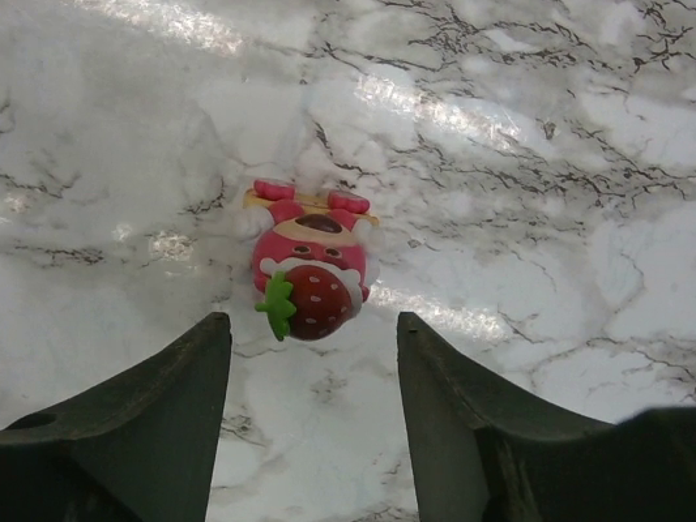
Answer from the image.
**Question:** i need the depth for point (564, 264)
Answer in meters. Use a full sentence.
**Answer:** In this image, the depth of point (564, 264) is roughly 0.225 m.

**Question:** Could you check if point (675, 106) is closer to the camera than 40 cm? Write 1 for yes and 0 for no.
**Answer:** 1

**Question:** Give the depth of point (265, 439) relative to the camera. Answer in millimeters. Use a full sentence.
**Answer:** From the viewpoint of this photo, point (265, 439) is 228 mm away.

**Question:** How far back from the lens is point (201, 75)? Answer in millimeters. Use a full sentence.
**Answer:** Point (201, 75) is at a depth of 180 mm.

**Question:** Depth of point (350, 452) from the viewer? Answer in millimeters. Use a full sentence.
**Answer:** Point (350, 452) is at a depth of 237 mm.

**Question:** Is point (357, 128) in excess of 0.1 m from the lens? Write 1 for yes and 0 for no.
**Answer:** 1

